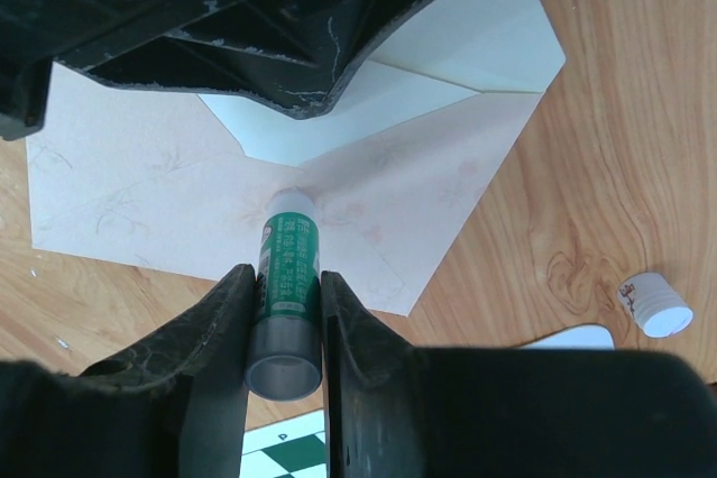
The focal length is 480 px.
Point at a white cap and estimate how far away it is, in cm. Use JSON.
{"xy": [649, 299], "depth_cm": 20.2}
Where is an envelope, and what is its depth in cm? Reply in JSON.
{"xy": [161, 165], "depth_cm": 16.9}
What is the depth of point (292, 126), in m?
0.16
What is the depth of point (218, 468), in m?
0.09
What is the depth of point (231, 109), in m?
0.16
